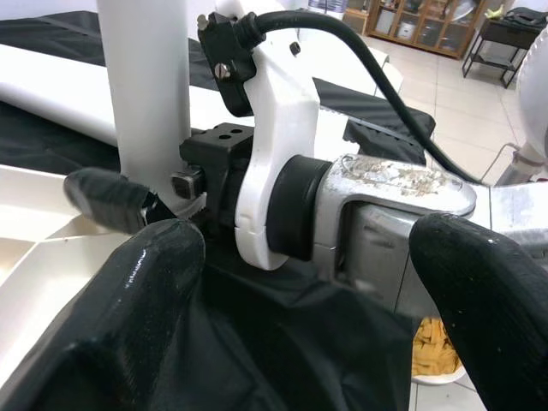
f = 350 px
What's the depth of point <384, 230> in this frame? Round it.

~13 cm

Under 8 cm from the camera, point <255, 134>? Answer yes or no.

No

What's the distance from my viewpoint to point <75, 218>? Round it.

~17 cm

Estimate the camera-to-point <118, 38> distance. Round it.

~16 cm

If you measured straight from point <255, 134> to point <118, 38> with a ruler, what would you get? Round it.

~8 cm

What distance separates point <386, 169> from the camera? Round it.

~14 cm

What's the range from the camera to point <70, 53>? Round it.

~40 cm

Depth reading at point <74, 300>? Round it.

~6 cm

